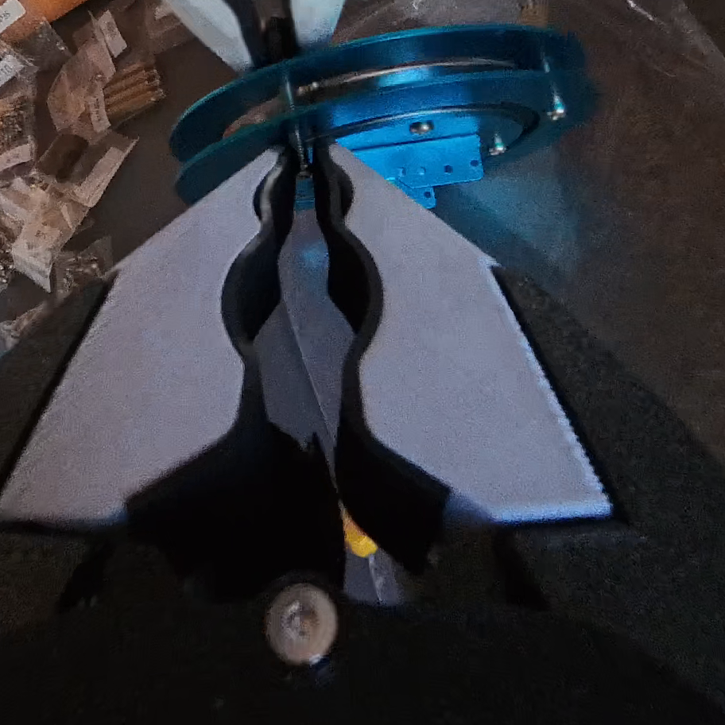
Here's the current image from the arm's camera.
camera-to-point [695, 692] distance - 2.3 inches.
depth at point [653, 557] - 2.7 inches.
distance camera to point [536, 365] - 3.3 inches.
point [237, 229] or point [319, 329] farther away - Point [319, 329].
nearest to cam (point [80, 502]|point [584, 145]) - Point [80, 502].
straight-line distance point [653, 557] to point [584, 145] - 7.1 inches.
